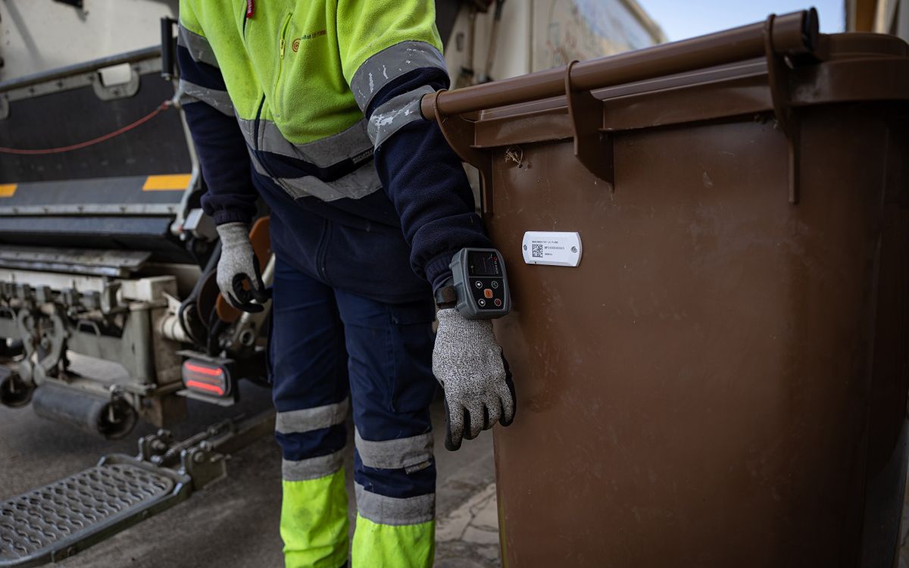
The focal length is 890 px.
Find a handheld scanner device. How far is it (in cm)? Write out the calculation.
Position in the image: (480, 283)
Endpoints: (471, 248), (489, 318)
Apparent size = √((489 − 471)² + (318 − 248)²) = 72 px
Real size ≈ 10.0 cm
Distance from the camera = focal length × real size ÷ apparent size = 890 × 10.0 ÷ 72 = 123.6 cm
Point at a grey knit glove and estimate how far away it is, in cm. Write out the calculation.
Position in the image: (471, 377)
Endpoints: (456, 310), (478, 433)
Apparent size = √((478 − 456)² + (433 − 310)²) = 125 px
Real size ≈ 18.0 cm
Distance from the camera = focal length × real size ÷ apparent size = 890 × 18.0 ÷ 125 = 128.2 cm
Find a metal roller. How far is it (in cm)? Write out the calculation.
Position in the image: (85, 410)
Endpoints: (32, 396), (135, 424)
Apparent size = √((135 − 32)² + (424 − 396)²) = 107 px
Real size ≈ 27.7 cm
Distance from the camera = focal length × real size ÷ apparent size = 890 × 27.7 ÷ 107 = 230.4 cm
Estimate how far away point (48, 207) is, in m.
2.69
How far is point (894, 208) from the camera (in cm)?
108.0
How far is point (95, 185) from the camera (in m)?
2.64
